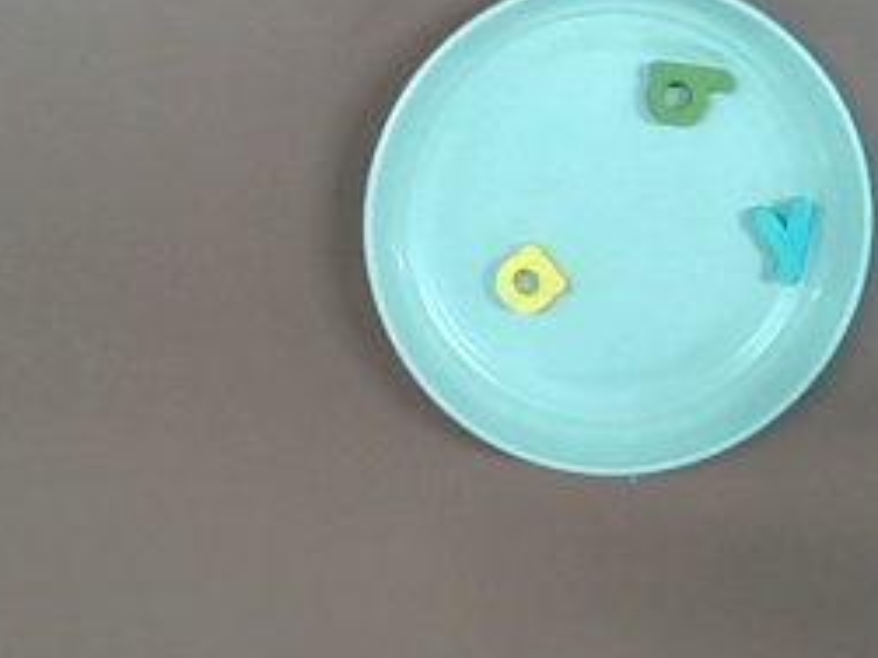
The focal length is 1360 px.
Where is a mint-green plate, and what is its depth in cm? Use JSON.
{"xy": [676, 348], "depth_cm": 55.6}
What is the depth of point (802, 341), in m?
0.545
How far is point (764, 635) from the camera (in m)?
0.580
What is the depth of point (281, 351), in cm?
56.4
